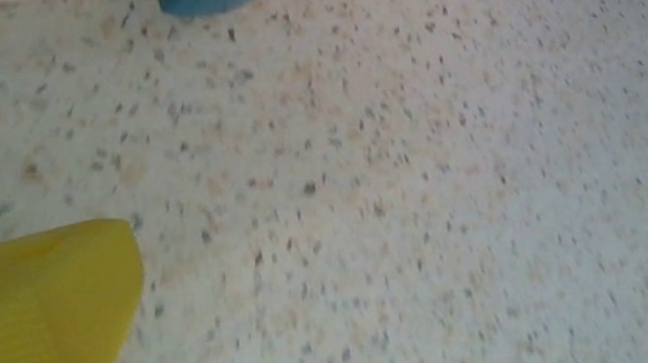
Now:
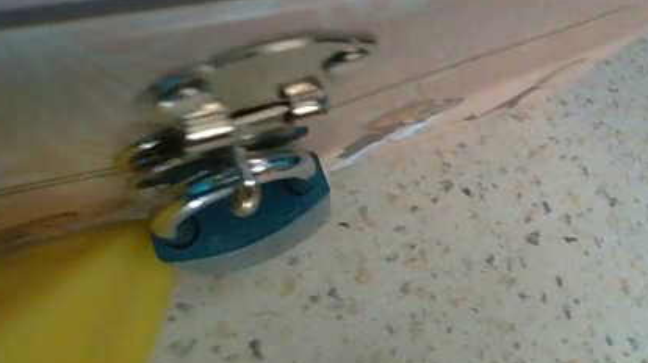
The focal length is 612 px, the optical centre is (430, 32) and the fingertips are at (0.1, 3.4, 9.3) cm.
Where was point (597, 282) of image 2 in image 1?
[467, 69]
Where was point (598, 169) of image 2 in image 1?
out of view
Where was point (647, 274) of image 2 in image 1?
[504, 74]
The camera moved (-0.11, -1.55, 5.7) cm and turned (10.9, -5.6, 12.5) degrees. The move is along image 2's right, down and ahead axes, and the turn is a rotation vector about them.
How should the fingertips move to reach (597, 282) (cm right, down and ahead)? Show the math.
Same point in image 1: (467, 69)
Lens distortion: small
Without the rotation = (467, 69) rotated by (-10.9, 5.6, -12.5) degrees = (550, 173)
Parallax in y = 173 − 282 = -109 px
Pixels from centre = 173 − 32 = 141 px
Depth = (focal length × move down − pixels from centre × move ahead) / parallax = (612 × (-1.55) − 141 × 5.7) / (-109) = (-948.6 − 803.7) / (-109) = -1752.3 / (-109) = 16.1 cm
Right of the camera = (x − centre x) × depth / focal length = (597 − 430) × 16.1 / 612 = 4.4 cm
Down from the camera = (y − centre y) × depth / focal length = (282 − 32) × 16.1 / 612 = 6.6 cm
Offset = (right, down, depth) − fingertips = (4.4, 6.6, 16.1) − (0.1, 3.4, 9.3) = (4.3, 3.2, 6.8) cm
Between the fingers? no
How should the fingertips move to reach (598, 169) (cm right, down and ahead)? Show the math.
Same point in image 1: out of view, so can't triangulate
Depth ≈ 17.5 cm
Right of the camera = (x − centre x) × depth / focal length = (598 − 430) × 17.5 / 612 = 4.8 cm
Down from the camera = (y − centre y) × depth / focal length = (169 − 32) × 17.5 / 612 = 3.9 cm
Offset = (right, down, depth) − fingertips = (4.8, 3.9, 17.5) − (0.1, 3.4, 9.3) = (4.7, 0.5, 8.2) cm
Between the fingers? no
